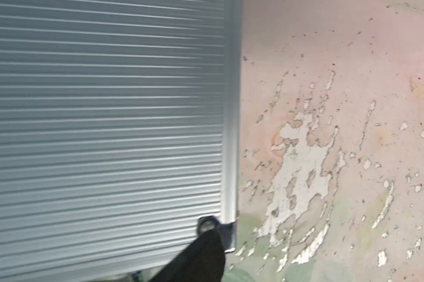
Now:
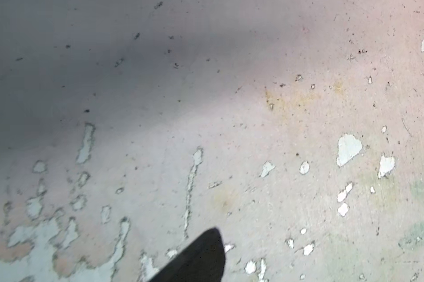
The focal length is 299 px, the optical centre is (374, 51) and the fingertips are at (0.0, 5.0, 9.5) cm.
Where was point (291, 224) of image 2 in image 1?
[411, 167]
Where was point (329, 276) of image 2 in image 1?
out of view
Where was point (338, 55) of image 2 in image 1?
out of view
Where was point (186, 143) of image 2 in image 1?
[369, 96]
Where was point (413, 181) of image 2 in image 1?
out of view
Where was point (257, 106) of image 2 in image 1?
[405, 86]
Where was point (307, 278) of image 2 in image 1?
[414, 207]
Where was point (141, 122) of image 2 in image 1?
[352, 77]
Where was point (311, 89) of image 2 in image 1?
out of view
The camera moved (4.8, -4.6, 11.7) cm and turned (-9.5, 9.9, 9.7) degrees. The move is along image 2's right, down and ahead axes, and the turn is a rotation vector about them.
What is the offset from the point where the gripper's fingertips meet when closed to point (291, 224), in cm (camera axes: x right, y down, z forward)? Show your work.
Match in image 1: (411, 167)
Lens distortion: small
Corrected for the turn = (411, 167) rotated by (9.5, -9.9, -9.7) degrees = (373, 109)
Disparity in y = 109 - 224 = -115 px
Pixels from centre = 109 - 51 = 58 px
Depth = (focal length * move down - pixels from centre * move ahead) / disparity = (299 * (-4.6) - 58 * 11.7) / (-115) = (-1375.4 - 678.6) / (-115) = -2054 / (-115) = 17.9 cm
Right of the camera ~ -4.9 cm
Down from the camera ~ 9.7 cm
From the fingertips = (right, down, depth) - fingertips = (-4.9, 9.7, 17.9) - (0.0, 5.0, 9.5) = (-4.9, 4.7, 8.4) cm
Between the fingers? no
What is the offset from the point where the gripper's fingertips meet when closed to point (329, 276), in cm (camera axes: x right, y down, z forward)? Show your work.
Match in image 1: out of view, so can't triangulate
Estimated depth ~ 19.2 cm
Right of the camera ~ -2.9 cm
Down from the camera ~ 13.6 cm
From the fingertips = (right, down, depth) - fingertips = (-2.9, 13.6, 19.2) - (0.0, 5.0, 9.5) = (-2.9, 8.6, 9.7) cm
Between the fingers? no
